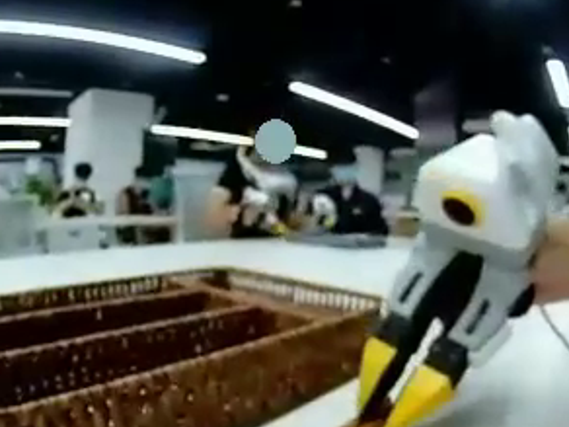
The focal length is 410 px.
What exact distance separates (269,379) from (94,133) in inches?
162.84

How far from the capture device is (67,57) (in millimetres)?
3528

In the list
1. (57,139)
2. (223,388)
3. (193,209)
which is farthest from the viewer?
(57,139)

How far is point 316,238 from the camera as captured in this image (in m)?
1.36

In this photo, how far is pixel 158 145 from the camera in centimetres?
427.6

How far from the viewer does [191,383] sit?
19.4 centimetres

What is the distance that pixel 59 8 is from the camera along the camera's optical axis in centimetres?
266.2

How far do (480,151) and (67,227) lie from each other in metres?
2.53

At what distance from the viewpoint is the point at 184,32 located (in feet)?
11.12

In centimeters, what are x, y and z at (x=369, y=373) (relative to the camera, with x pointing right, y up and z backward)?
(5.1, -9.4, -22.9)

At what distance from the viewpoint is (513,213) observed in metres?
0.20

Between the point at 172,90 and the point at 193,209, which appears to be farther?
the point at 172,90

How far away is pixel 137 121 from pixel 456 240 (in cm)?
434.8

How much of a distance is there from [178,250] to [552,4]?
10.556 ft

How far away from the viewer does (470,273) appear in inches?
9.85

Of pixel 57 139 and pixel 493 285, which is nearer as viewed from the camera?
pixel 493 285

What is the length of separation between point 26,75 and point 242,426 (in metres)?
4.53

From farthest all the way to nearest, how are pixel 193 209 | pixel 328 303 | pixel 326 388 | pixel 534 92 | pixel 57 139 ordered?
pixel 57 139 > pixel 534 92 > pixel 193 209 > pixel 328 303 > pixel 326 388

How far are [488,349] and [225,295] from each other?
9.42 inches

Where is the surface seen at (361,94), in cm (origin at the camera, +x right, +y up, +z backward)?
(83.3, 133.3, -438.5)

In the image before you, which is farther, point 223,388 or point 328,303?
point 328,303

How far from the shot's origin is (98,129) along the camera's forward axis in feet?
12.57

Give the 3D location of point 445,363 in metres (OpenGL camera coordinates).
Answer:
(0.095, -0.084, -0.216)
